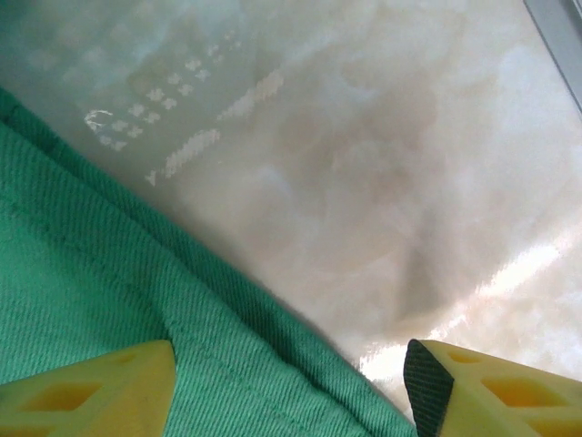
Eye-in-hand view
Q1. closer one? point (493, 370) / point (222, 399)
1: point (222, 399)
2: point (493, 370)
A1. 2: point (493, 370)

Q2. Depth to point (575, 145), please.
1: 5.6 centimetres
2: 3.3 centimetres
3: 9.6 centimetres
4: 16.3 centimetres
A2. 3: 9.6 centimetres

Q3. Work out how far point (385, 41) is from the camera's viewpoint.
1: 8.7 centimetres
2: 4.4 centimetres
A3. 1: 8.7 centimetres

Q4. what is distance between point (133, 116) and point (575, 145)
1: 21.6 centimetres
2: 11.6 centimetres
A4. 2: 11.6 centimetres

Q5. What's the spatial distance between point (493, 370) and point (385, 41)?
1: 7.8 centimetres
2: 4.5 centimetres
A5. 1: 7.8 centimetres

